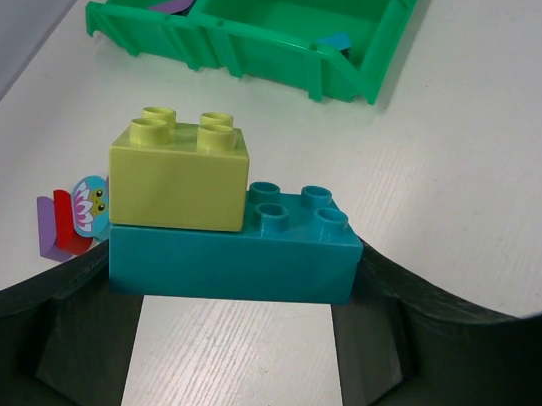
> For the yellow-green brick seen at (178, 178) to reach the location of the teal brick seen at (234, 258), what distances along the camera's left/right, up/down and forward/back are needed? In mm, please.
12 millimeters right / 20 millimeters down / 10 millimeters forward
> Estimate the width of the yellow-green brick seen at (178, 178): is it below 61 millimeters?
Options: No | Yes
Yes
